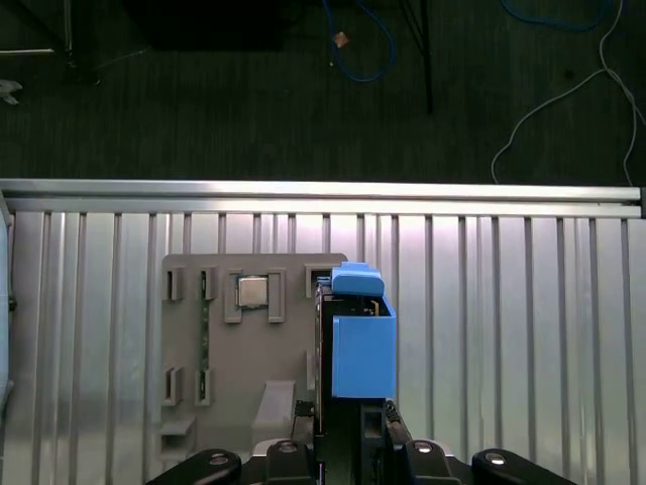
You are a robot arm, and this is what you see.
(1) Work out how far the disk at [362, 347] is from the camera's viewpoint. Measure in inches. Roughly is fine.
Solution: 5 inches or so.
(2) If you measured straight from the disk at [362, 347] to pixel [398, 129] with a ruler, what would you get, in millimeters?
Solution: Approximately 1270 millimeters.
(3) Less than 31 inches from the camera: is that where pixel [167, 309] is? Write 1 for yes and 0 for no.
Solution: 1
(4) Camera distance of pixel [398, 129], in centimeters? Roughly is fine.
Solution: Close to 130 centimeters.
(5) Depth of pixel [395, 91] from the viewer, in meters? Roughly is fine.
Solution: Close to 1.31 meters.
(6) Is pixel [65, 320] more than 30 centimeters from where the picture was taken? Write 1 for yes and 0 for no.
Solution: 1
